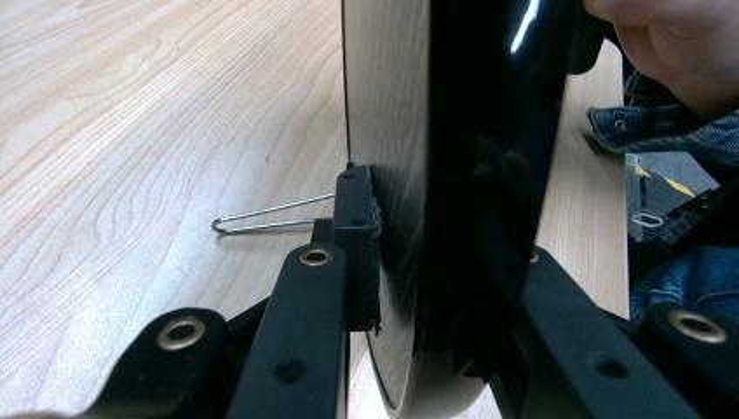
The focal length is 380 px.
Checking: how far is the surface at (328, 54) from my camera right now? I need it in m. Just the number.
0.295
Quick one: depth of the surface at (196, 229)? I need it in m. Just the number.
0.194
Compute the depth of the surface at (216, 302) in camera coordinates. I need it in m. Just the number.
0.177
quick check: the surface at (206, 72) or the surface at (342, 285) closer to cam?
surface at (342, 285)
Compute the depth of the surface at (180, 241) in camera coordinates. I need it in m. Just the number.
0.189
